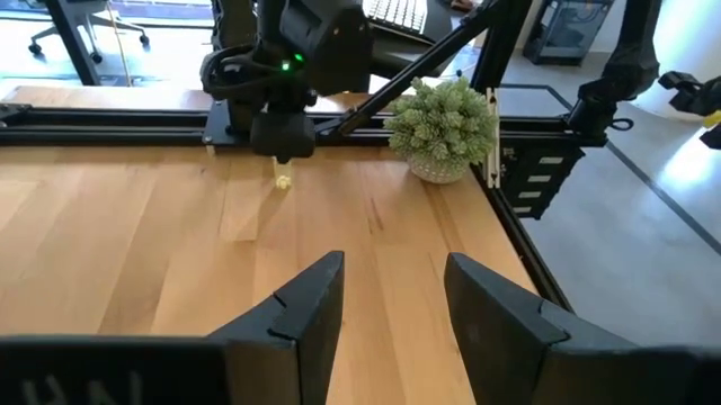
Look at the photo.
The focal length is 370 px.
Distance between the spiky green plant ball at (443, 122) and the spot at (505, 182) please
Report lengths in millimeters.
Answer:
298
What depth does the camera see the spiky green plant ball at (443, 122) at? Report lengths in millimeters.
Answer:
484
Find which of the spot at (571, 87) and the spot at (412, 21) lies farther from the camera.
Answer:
spot at (571, 87)
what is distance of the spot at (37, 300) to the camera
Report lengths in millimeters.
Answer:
364
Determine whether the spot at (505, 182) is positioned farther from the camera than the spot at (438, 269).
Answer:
Yes
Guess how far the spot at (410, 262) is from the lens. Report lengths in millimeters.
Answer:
455
